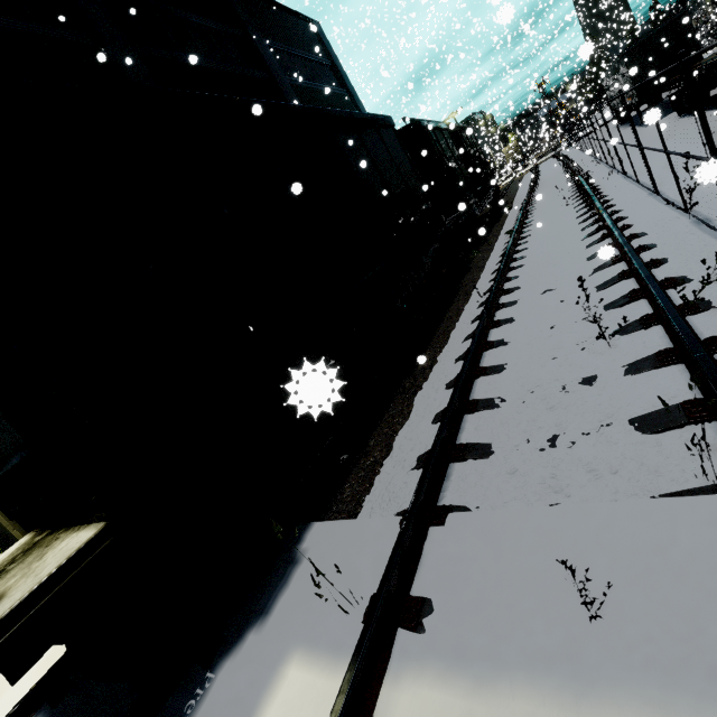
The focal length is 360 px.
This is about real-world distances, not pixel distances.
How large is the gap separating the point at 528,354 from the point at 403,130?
11725 millimetres

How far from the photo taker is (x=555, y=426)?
3131 millimetres

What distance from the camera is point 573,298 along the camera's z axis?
5.13 metres

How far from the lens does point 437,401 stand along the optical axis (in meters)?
4.75

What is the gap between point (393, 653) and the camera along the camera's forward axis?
215 centimetres

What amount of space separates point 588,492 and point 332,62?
2712cm

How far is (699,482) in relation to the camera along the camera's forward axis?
81.2 inches

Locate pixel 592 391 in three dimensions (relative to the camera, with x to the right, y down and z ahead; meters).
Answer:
(2.12, 0.30, 3.26)

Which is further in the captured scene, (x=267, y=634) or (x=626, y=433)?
(x=267, y=634)

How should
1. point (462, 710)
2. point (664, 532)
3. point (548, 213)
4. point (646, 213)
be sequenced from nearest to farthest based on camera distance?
1. point (462, 710)
2. point (664, 532)
3. point (646, 213)
4. point (548, 213)

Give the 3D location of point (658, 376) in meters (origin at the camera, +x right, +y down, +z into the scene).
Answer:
(2.45, 0.15, 2.94)

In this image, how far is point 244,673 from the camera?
8.66ft

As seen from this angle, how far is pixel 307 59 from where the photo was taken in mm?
19641

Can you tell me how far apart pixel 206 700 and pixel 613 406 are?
12.7ft

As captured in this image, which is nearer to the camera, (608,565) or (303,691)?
(608,565)

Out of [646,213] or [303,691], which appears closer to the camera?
[303,691]

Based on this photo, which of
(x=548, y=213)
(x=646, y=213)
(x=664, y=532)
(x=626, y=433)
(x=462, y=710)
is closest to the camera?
(x=462, y=710)

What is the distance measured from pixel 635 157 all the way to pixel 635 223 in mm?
8803

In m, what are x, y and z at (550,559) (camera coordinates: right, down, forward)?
(1.13, 1.19, 2.12)

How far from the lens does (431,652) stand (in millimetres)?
2039

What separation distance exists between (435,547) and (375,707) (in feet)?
3.21

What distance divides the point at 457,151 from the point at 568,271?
12.7 metres

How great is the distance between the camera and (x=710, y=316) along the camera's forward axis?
3.18 meters
